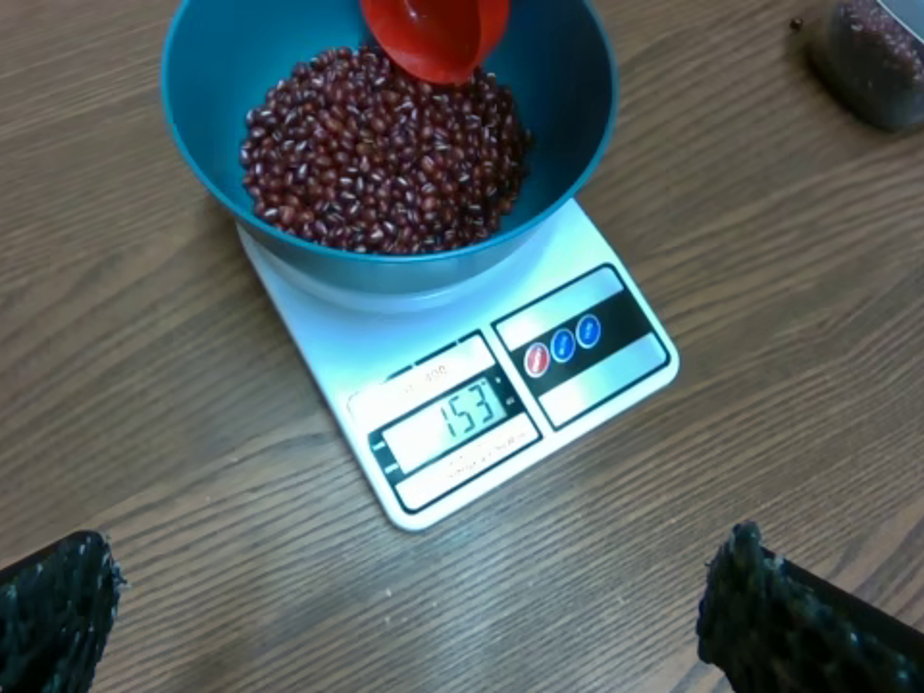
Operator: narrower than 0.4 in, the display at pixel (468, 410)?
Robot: No
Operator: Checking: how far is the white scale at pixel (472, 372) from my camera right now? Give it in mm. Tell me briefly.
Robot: In camera coordinates, the white scale at pixel (472, 372) has a depth of 273 mm.
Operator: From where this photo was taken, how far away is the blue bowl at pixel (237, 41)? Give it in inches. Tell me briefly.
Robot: The distance from the camera to the blue bowl at pixel (237, 41) is 10.2 in.
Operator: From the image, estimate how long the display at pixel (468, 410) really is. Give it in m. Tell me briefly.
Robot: Measured end to end, the display at pixel (468, 410) is approximately 0.051 m.
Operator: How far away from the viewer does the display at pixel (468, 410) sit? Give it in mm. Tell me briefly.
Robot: From the lens, the display at pixel (468, 410) is about 269 mm away.
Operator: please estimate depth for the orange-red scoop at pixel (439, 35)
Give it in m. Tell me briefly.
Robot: The distance between the lens and the orange-red scoop at pixel (439, 35) is 0.286 m.
